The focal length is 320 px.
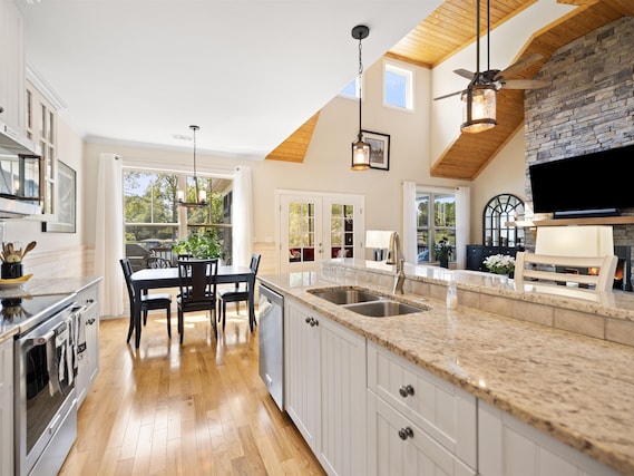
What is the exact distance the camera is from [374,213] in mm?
6279

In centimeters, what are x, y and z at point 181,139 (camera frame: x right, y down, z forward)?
(-191, -138, 450)

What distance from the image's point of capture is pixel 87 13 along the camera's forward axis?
1.98 m

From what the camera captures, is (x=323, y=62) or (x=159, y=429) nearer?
(x=159, y=429)

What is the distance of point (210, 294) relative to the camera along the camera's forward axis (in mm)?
3640

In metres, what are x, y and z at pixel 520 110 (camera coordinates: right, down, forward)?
(3.71, -2.31, 5.77)

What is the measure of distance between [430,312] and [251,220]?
13.5 ft

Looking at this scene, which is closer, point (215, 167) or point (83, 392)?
point (83, 392)

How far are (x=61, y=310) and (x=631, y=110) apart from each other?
613 centimetres

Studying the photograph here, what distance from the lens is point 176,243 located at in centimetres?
508

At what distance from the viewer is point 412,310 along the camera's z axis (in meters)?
1.68

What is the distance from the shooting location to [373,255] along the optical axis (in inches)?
246

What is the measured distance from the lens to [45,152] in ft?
9.59

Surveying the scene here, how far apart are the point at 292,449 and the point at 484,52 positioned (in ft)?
21.3

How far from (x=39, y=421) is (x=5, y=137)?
1394 mm

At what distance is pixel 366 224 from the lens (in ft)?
20.3

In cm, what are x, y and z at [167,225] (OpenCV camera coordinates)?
(-237, -20, 508)

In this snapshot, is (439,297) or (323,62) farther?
(323,62)

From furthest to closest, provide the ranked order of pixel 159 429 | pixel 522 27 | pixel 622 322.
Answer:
pixel 522 27, pixel 159 429, pixel 622 322

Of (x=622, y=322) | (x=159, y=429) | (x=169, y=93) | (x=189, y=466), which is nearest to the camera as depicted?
(x=622, y=322)

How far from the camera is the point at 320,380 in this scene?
1587 mm

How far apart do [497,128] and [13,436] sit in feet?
23.8

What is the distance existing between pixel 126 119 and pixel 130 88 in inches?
37.0
